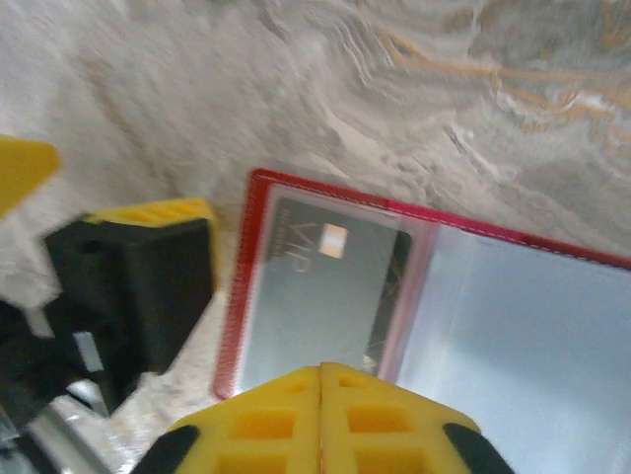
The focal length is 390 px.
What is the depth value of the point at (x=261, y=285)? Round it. Around 16 centimeters
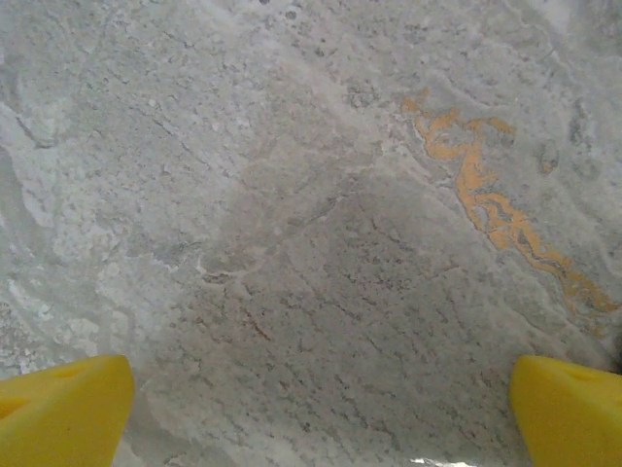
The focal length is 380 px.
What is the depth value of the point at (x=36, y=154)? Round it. Around 11 centimeters
